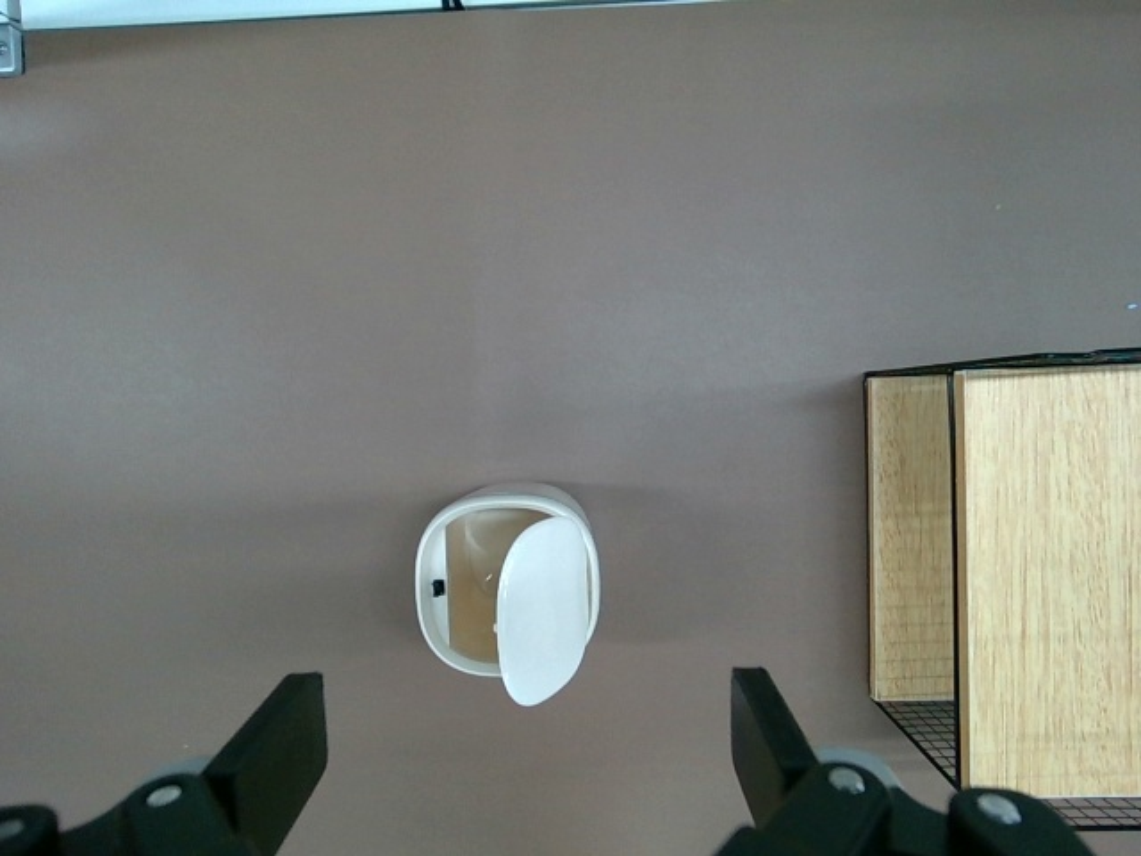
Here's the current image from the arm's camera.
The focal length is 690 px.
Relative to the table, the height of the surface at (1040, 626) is one hundred sixty-seven millimetres.
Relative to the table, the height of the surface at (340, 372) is zero millimetres.
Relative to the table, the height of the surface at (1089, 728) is one hundred sixty-six millimetres.
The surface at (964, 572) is one hundred sixty-four millimetres above the table.
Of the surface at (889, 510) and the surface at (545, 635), the surface at (889, 510) is lower.
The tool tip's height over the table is four hundred seventy-two millimetres.
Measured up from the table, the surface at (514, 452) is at zero millimetres.
